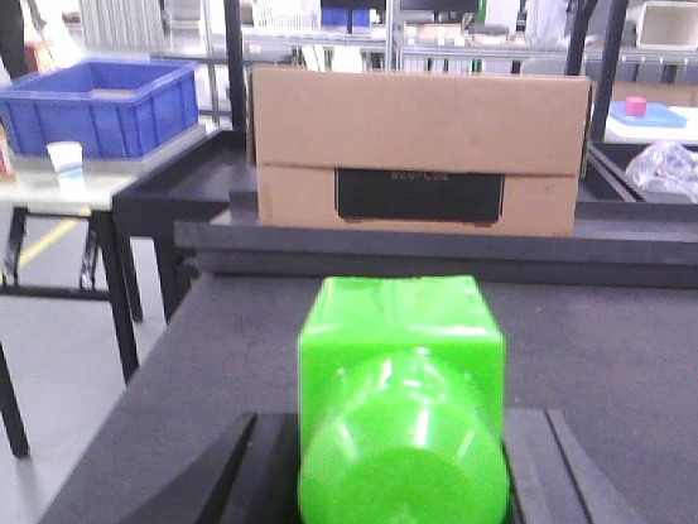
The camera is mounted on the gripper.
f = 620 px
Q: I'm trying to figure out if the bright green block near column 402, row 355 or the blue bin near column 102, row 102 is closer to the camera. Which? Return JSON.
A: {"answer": "bright green block"}
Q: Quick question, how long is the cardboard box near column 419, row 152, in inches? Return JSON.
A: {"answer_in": 17.8}
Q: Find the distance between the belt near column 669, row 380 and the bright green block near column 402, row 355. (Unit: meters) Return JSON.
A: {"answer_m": 0.710}
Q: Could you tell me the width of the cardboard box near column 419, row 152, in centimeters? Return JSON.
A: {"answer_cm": 21.7}
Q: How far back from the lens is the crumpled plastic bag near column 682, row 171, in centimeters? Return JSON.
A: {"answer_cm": 160.1}
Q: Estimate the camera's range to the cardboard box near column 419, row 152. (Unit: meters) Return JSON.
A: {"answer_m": 0.864}
